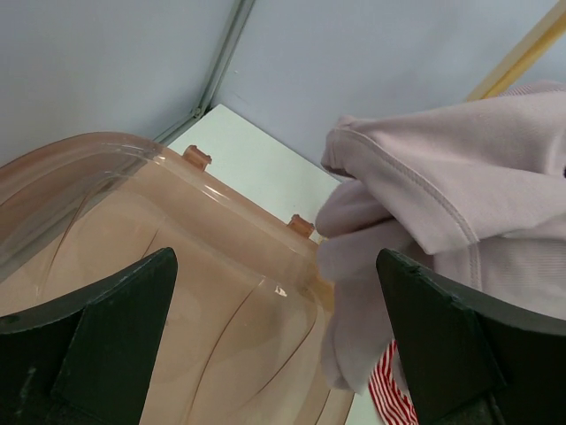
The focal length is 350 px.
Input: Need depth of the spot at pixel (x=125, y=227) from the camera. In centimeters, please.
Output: 48.4
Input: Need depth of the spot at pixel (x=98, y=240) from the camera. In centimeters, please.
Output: 45.3
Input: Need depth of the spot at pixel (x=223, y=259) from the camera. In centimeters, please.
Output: 52.2
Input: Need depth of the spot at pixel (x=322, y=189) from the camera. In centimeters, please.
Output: 80.1
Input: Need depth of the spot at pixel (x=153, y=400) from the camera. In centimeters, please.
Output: 36.7
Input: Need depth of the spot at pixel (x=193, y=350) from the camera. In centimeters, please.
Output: 42.2
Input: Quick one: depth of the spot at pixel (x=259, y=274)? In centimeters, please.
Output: 52.5
